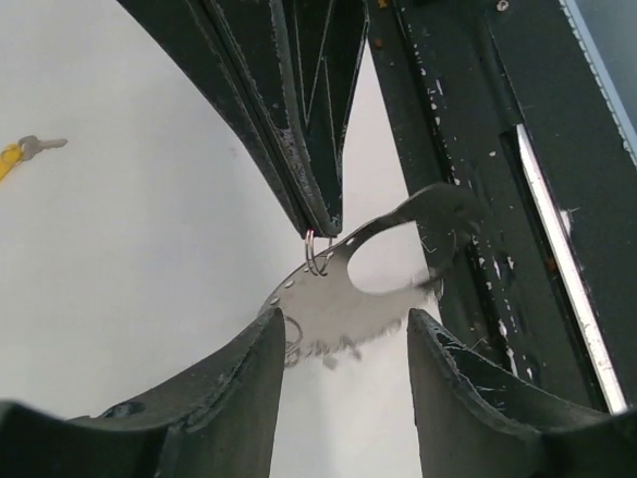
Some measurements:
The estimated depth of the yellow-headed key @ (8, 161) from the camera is 44.0 cm.
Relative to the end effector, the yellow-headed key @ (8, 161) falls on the left.
